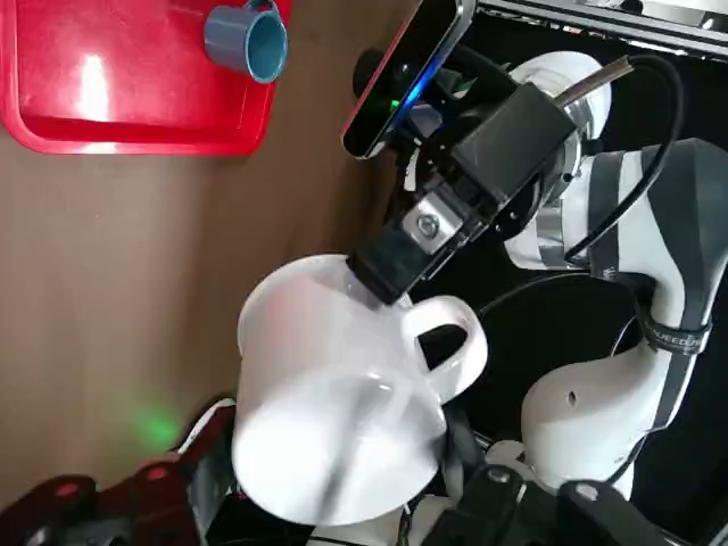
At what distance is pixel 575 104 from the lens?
25.7 cm

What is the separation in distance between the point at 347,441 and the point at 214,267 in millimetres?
610

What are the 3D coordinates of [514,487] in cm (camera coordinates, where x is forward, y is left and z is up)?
(9.7, -3.3, -4.6)

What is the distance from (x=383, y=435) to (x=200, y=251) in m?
0.579

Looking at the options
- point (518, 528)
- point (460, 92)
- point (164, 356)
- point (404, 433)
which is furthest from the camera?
point (164, 356)

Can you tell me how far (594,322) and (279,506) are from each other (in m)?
1.143

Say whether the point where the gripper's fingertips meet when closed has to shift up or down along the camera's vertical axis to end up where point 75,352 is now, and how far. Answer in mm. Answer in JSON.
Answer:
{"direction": "down", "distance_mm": 35}

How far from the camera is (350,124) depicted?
10.04 inches

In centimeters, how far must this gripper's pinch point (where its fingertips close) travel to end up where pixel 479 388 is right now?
123.7

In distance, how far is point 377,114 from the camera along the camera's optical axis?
240 millimetres

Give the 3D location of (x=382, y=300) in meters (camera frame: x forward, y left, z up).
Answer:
(0.148, -0.006, -0.007)

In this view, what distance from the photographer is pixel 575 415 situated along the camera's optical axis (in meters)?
0.413

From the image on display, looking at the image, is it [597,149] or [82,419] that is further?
[82,419]

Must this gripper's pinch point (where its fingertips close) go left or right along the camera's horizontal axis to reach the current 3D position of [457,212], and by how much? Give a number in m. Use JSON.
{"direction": "right", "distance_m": 0.043}

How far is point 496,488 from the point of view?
96mm

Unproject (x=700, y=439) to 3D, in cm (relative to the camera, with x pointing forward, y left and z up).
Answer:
(104.1, -79.5, -38.2)

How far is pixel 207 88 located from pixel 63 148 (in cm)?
20.3

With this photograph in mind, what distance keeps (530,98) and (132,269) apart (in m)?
0.507

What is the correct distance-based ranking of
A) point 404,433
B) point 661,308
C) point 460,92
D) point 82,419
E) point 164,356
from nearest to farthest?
1. point 404,433
2. point 460,92
3. point 661,308
4. point 82,419
5. point 164,356

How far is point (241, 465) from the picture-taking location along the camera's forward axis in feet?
0.411

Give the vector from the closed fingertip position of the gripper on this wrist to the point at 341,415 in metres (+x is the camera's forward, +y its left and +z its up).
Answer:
(-0.035, -0.002, 0.013)

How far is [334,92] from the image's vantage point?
31.16 inches

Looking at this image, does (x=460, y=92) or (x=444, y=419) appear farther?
(x=460, y=92)

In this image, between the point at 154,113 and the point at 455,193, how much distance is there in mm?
436

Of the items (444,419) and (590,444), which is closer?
(444,419)

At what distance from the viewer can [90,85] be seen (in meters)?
0.409

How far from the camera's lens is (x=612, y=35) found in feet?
3.205
